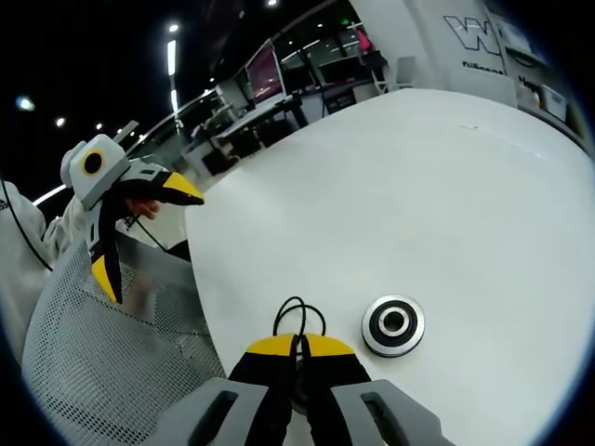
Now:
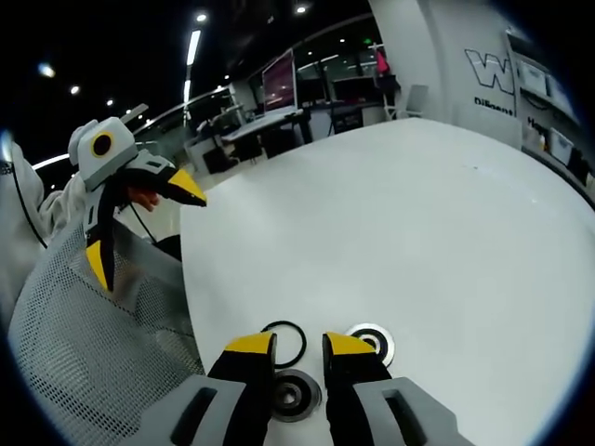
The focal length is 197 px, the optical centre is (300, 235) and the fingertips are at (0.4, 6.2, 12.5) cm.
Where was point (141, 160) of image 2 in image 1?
[135, 170]
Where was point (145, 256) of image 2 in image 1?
[155, 264]
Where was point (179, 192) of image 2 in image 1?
[176, 195]
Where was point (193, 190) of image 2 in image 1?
[189, 189]
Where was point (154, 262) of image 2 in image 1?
[165, 267]
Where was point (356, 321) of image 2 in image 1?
[380, 294]
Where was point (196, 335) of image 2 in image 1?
[212, 335]
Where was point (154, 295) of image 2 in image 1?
[171, 301]
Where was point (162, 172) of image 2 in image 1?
[156, 178]
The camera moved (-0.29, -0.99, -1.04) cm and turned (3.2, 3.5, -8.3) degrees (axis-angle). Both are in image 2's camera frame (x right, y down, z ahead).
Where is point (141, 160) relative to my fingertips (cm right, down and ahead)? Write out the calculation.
In image 1: (135, 170)
Lens distortion: too large to triangulate
Estimated depth ≈ 15.5 cm
Right of the camera ≈ -17.7 cm
Down from the camera ≈ -8.4 cm
From the fingertips = (right, down, depth) - fingertips = (-17.7, -8.4, 15.5) - (0.4, 6.2, 12.5) = (-18.1, -14.6, 3.0) cm
Between the fingers? no
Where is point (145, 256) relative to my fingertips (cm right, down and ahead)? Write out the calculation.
In image 1: (155, 264)
Lens distortion: too large to triangulate
Estimated depth ≈ 22.3 cm
Right of the camera ≈ -22.7 cm
Down from the camera ≈ 3.2 cm
From the fingertips = (right, down, depth) - fingertips = (-22.7, 3.2, 22.3) - (0.4, 6.2, 12.5) = (-23.1, -3.0, 9.8) cm
Between the fingers? no
